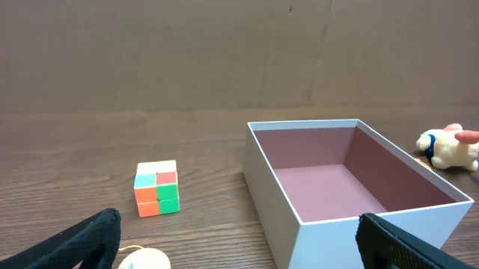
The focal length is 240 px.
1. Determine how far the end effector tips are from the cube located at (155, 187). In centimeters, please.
Around 21.5 centimetres, I'd say.
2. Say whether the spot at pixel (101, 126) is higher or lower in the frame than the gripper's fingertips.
In the frame, the spot at pixel (101, 126) appears higher than the gripper's fingertips.
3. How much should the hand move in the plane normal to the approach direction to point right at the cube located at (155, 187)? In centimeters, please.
Go 10.0 centimetres to the left and 10.8 centimetres down.
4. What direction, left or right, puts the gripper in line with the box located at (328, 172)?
Hmm, right.
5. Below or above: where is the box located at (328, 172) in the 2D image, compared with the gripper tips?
The box located at (328, 172) appears above the gripper tips in the 2D image.
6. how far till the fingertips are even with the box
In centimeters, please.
27.5 centimetres more.
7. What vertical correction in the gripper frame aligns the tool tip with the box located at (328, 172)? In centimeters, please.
The TCP, moving up or down in gripper coordinates to center on the box located at (328, 172), needs to go 16.8 centimetres down.
